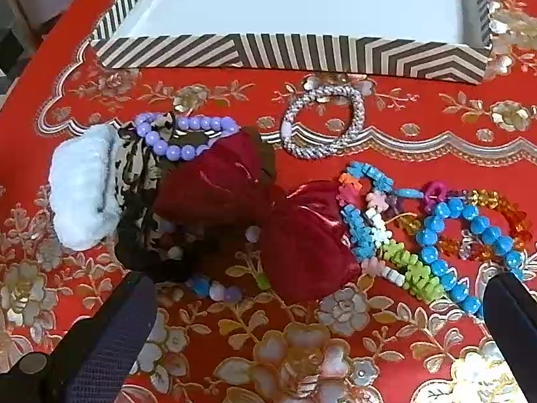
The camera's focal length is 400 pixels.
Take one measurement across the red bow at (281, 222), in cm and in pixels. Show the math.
Actual span ≈ 10.6 cm
Edge pixels: (191, 161), (357, 274)
Span in pixels = √((357 - 191)² + (274 - 161)²) = 201 px
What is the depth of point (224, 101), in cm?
29.0
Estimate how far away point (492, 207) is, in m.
0.22
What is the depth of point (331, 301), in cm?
20.4
